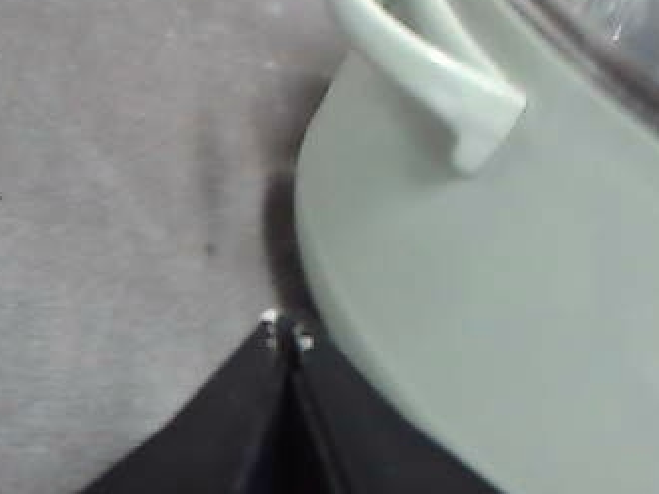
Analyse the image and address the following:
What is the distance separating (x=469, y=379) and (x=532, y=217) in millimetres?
48

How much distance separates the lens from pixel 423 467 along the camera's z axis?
0.089m

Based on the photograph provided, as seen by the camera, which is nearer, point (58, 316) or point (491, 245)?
point (491, 245)

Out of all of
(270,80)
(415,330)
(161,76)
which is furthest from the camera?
(270,80)

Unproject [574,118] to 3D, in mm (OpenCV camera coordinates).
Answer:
(55, -29, 202)

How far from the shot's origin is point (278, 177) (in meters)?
0.356

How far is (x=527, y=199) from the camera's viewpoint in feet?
0.702

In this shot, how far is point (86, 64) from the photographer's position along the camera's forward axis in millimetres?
358

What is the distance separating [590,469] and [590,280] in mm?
48

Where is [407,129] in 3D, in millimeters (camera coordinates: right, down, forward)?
(21, -31, 239)

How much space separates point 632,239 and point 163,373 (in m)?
0.138

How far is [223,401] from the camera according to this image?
0.337 feet

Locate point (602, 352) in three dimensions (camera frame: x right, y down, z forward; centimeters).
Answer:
(6.2, 2.4, 21.2)

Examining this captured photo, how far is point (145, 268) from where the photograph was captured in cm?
29.2

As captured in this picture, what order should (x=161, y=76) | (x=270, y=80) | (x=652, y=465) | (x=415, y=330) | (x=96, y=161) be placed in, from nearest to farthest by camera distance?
1. (x=652, y=465)
2. (x=415, y=330)
3. (x=96, y=161)
4. (x=161, y=76)
5. (x=270, y=80)

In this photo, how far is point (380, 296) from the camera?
0.836ft

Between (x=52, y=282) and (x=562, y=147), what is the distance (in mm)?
156

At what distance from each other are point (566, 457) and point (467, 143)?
79mm

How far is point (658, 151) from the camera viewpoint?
19.1 cm

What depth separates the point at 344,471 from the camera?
0.088 metres

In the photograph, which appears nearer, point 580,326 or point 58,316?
point 580,326

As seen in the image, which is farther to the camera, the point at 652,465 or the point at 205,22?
the point at 205,22

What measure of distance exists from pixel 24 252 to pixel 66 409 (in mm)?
57
